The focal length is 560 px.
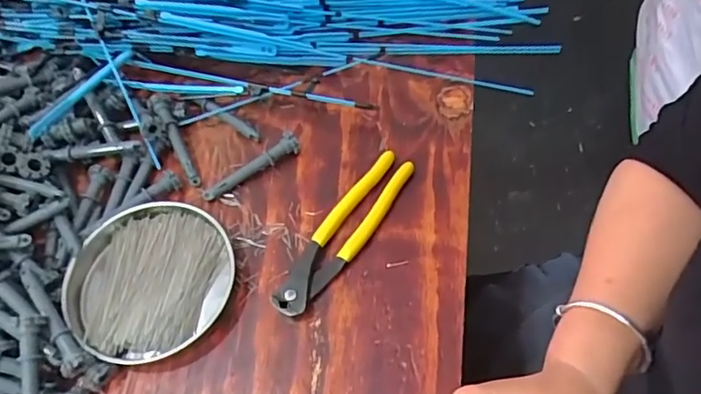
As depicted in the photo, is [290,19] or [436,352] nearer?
[436,352]

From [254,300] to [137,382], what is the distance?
0.106 metres

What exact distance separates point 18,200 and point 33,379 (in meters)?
0.150

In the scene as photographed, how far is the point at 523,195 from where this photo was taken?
4.327ft

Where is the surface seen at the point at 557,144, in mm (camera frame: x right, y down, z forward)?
(513, -129, 1392)

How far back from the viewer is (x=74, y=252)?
17.63 inches

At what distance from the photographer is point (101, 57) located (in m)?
0.541

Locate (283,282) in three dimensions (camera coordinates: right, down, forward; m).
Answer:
(-0.053, 0.069, 0.451)

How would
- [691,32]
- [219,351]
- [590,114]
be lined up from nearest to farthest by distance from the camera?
[219,351], [691,32], [590,114]

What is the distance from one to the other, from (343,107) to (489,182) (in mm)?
898

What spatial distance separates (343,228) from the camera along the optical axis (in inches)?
18.31

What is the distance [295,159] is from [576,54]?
4.616 ft

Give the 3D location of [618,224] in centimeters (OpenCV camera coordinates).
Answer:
(17.6, 1.8, 37.0)

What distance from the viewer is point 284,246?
47.1 cm

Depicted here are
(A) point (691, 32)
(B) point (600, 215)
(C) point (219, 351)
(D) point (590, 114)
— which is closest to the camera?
(B) point (600, 215)

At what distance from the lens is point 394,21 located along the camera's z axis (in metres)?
0.580

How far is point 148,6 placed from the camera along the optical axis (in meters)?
0.529

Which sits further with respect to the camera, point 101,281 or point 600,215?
point 101,281

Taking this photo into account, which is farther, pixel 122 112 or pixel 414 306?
pixel 122 112

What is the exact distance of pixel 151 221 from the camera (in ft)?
1.581

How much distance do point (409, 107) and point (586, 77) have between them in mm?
1388

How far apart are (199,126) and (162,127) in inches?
1.54

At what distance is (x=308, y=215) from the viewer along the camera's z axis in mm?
483
